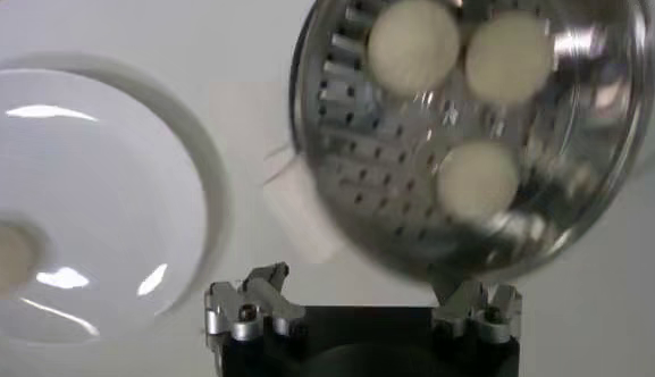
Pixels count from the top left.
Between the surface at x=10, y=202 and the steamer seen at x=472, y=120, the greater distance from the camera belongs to the surface at x=10, y=202.
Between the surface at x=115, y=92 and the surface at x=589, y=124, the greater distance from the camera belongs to the surface at x=115, y=92.
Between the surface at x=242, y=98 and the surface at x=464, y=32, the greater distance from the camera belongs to the surface at x=242, y=98.
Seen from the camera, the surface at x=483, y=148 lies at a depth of 32 centimetres.
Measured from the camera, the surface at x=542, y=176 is 36 centimetres away.
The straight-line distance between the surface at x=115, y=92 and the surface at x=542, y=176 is 45 centimetres.
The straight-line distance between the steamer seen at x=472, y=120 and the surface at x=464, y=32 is 8 centimetres.
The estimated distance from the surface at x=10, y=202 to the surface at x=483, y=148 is 51 centimetres.
